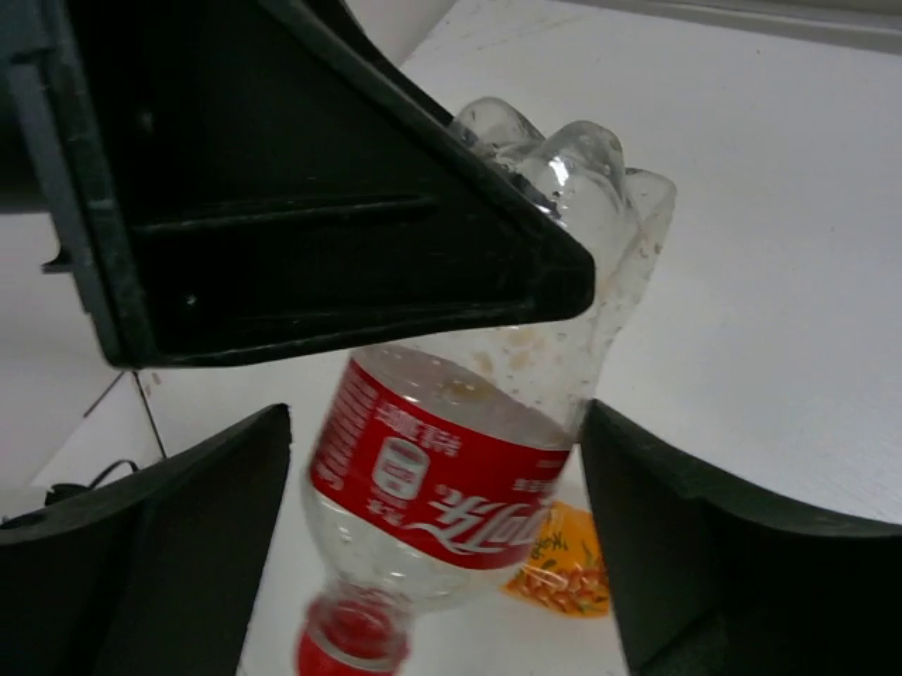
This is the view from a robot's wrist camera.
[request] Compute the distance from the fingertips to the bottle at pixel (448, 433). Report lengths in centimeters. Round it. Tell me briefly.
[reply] About 4 cm straight-line.
